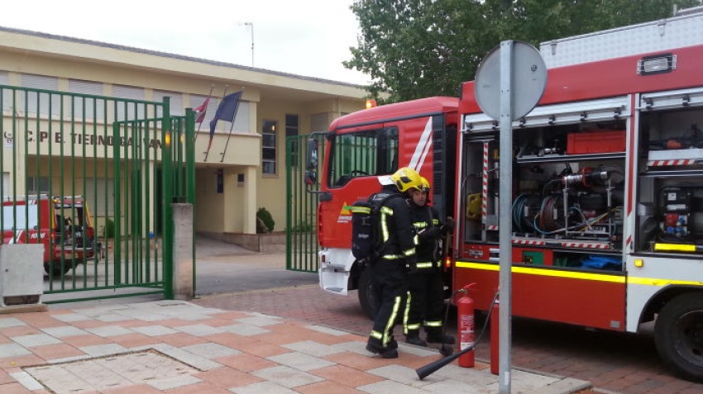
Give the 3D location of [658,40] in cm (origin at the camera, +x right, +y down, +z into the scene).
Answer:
(270, -139, 624)

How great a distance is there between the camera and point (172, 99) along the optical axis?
2393cm

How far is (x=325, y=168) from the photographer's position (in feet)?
31.1

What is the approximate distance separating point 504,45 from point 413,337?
127 inches

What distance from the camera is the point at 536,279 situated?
692 cm

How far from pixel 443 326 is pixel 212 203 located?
63.1 feet

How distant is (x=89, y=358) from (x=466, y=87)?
4.83 m

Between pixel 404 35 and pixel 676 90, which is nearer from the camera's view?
pixel 676 90

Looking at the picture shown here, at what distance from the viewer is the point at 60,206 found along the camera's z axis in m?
9.43

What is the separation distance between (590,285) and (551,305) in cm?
46

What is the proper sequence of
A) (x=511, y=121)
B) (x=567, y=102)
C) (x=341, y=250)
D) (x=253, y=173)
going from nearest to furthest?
(x=511, y=121)
(x=567, y=102)
(x=341, y=250)
(x=253, y=173)

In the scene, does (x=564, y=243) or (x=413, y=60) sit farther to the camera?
(x=413, y=60)

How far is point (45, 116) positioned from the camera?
1865 cm

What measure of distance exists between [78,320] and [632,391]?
250 inches

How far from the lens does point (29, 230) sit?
9.20 m

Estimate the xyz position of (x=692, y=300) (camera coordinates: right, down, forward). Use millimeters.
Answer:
(2915, 887, 6054)

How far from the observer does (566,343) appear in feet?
25.6

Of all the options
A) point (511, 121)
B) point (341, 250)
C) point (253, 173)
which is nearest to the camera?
point (511, 121)

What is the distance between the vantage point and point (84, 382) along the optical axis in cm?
560

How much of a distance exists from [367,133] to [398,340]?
2.86 m

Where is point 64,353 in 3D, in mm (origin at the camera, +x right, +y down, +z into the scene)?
(-2848, 1559, 6574)

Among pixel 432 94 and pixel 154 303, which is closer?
pixel 154 303

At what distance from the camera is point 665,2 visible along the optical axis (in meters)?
16.0
